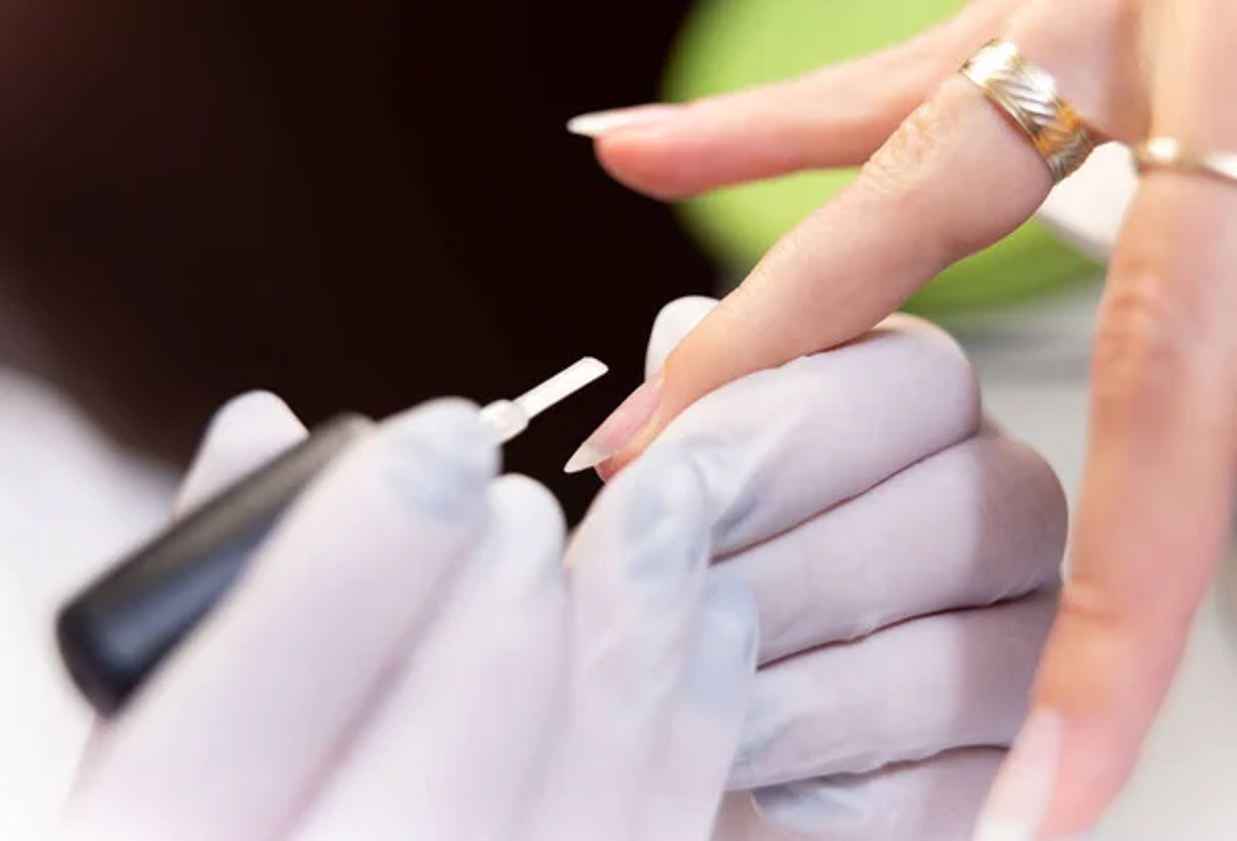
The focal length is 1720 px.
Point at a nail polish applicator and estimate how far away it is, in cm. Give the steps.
Location: (221, 553)
Edge pixels: (60, 656), (592, 359)
Size in pixels = sqrt((592 - 60)^2 + (656 - 359)^2) = 609 px
Real size ≈ 6.8 cm
Distance = focal length * real size / size in pixels = 1720 * 6.8 / 609 = 19.2 cm
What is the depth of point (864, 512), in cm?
24.4
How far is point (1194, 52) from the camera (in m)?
0.23
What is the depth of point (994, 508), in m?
0.25
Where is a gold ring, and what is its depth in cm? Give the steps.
Location: (1031, 106)
Edge pixels: (982, 48), (1081, 163)
Size in pixels = sqrt((1081 - 982)^2 + (163 - 48)^2) = 152 px
Real size ≈ 2.2 cm
Distance = focal length * real size / size in pixels = 1720 * 2.2 / 152 = 24.9 cm
